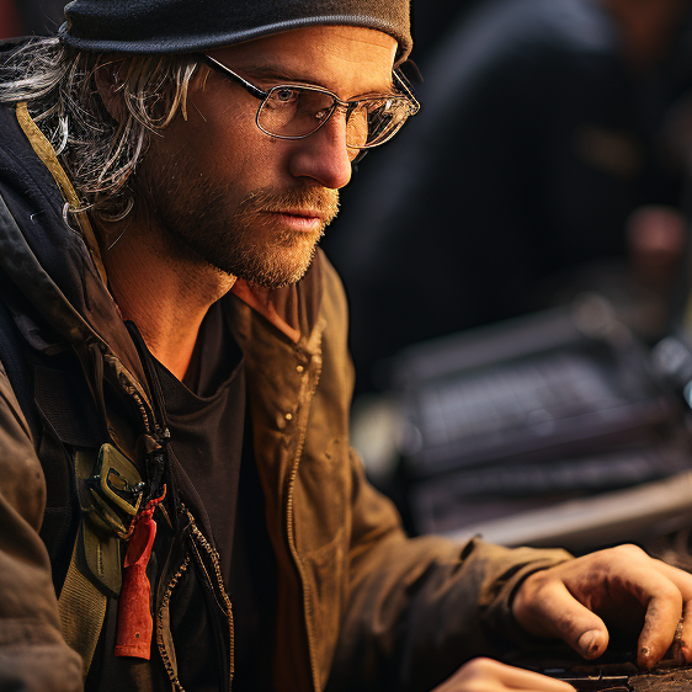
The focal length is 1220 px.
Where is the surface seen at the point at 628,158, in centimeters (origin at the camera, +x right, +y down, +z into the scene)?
(85, -57, 375)

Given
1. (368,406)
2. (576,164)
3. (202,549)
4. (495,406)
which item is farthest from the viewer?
(368,406)

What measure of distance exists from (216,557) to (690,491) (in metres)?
0.91

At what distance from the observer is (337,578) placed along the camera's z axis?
1.75m

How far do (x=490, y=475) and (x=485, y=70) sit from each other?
1775 mm

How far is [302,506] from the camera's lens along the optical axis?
170cm

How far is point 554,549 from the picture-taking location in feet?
5.74

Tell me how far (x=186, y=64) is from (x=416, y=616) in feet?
2.69

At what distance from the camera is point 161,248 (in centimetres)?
158

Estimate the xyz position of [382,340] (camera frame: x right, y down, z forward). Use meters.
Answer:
(0.12, -0.02, 4.14)

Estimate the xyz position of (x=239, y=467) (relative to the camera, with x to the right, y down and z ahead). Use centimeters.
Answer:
(-15, 17, 169)

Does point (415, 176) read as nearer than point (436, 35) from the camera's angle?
Yes

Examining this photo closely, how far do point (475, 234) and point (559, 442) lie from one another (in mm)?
1548

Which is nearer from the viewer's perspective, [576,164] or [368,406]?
[576,164]

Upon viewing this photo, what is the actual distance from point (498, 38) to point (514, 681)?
9.81ft

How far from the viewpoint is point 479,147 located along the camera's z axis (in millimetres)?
3873

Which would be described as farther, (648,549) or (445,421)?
(445,421)

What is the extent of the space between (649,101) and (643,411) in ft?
9.16

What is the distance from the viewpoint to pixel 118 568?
1.35 meters

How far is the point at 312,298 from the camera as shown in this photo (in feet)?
5.83

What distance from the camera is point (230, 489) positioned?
64.5 inches

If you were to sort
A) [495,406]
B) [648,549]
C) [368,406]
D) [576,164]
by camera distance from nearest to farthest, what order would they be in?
1. [648,549]
2. [495,406]
3. [576,164]
4. [368,406]

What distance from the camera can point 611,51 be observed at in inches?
145
